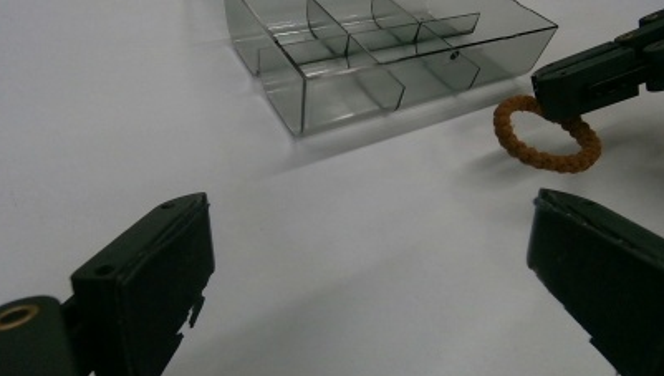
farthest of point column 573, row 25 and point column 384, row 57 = point column 573, row 25
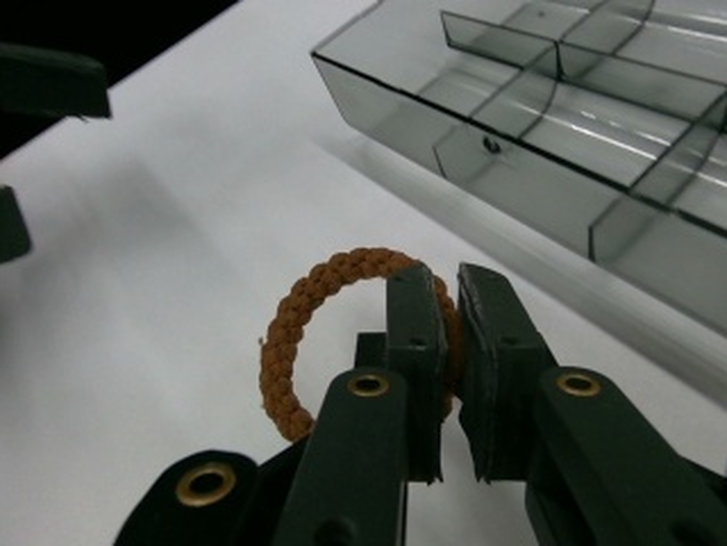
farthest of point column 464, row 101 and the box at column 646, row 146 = point column 464, row 101
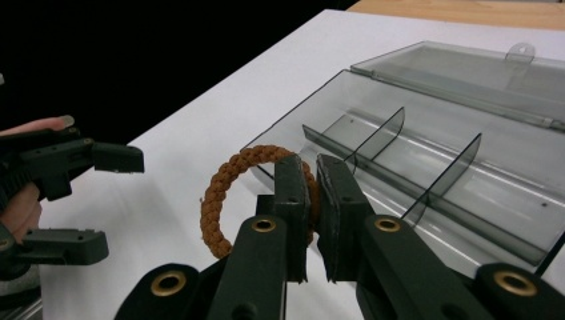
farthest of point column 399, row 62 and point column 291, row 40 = point column 291, row 40
